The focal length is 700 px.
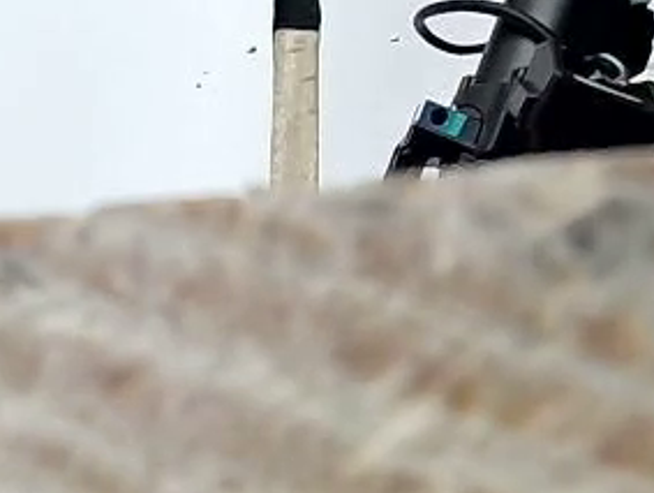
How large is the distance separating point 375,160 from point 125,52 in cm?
18.9

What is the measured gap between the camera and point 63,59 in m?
0.449

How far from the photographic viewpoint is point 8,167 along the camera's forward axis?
0.387 m

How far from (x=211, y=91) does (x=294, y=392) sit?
36.3 cm

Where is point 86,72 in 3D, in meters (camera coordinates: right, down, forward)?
(-0.149, -0.107, 0.437)

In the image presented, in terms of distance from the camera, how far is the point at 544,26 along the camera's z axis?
0.285 meters

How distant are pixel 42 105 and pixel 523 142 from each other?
0.290 m

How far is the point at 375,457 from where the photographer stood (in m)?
0.067

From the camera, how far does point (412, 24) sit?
1.424 ft

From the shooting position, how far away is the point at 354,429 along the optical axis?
7.0cm

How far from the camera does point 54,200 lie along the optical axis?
36.6 cm

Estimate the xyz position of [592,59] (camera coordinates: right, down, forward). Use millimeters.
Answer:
(100, -70, 286)

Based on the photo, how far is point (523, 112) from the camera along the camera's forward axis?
0.878 feet

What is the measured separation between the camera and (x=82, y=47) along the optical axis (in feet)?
1.497

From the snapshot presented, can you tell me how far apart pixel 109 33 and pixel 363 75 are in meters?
0.176

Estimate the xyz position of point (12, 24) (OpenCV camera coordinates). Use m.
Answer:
(-0.214, -0.150, 0.480)

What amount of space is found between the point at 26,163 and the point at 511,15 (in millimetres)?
263
